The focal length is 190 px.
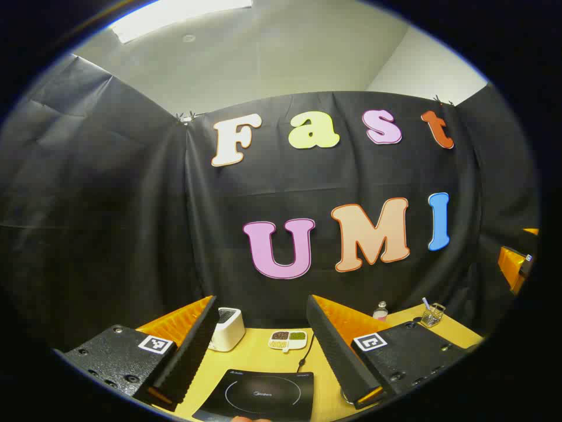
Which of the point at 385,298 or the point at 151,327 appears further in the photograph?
the point at 385,298

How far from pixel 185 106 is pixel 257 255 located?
141.5cm

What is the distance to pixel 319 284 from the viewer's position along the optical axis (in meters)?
0.758

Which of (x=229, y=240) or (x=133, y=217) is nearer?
(x=133, y=217)

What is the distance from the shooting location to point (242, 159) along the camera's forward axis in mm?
905

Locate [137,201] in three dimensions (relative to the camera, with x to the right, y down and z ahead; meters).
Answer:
(-0.586, -0.050, 0.604)

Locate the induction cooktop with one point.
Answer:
(261, 395)

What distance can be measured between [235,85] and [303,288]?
1708 millimetres

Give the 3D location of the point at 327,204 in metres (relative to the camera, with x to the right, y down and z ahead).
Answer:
(0.203, -0.033, 0.796)

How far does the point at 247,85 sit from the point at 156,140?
966mm

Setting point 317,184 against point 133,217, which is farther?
point 317,184

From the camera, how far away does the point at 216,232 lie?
34.28 inches

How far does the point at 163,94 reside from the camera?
114.1 cm

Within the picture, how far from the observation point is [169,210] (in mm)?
809

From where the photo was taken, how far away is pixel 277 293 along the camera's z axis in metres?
0.787

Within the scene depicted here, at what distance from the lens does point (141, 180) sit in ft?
2.112

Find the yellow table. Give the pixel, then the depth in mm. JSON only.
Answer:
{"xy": [261, 354], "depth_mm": 483}

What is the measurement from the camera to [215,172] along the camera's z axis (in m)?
0.920

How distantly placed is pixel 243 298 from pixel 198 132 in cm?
112.2
